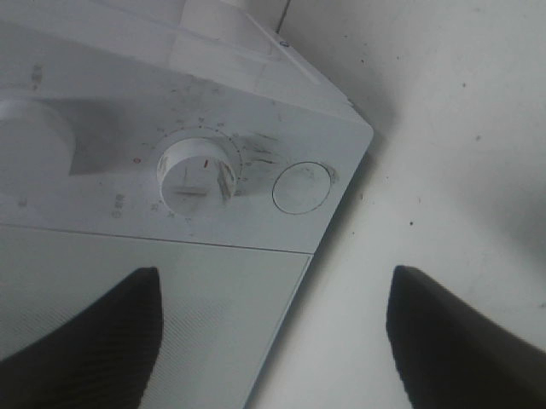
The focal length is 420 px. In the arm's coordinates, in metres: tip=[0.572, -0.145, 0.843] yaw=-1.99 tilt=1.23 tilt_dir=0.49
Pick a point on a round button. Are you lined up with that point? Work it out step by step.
Round button: pixel (302, 187)
Going straight down, the gripper lands at: (525, 299)
Gap right in the picture ≈ -0.094 m
Gap up in the picture ≈ 0.062 m
Picture right, in the arm's axes = (cos(yaw), sin(yaw)) = (cos(-1.99), sin(-1.99)) = (-0.407, -0.913)
Picture up, in the arm's axes = (-sin(yaw), cos(yaw)) = (0.913, -0.407)
Move = gap right · picture right + gap up · picture up = -0.094 · (-0.407, -0.913) + 0.062 · (0.913, -0.407) = (0.095, 0.061) m
New position = tip + move = (0.572, -0.145) + (0.095, 0.061) = (0.667, -0.084) m
Distance to move = √(0.095² + 0.061²) = 0.113 m
Lined up (within 0.02 m)? 0.113 ≥ 0.02, so no
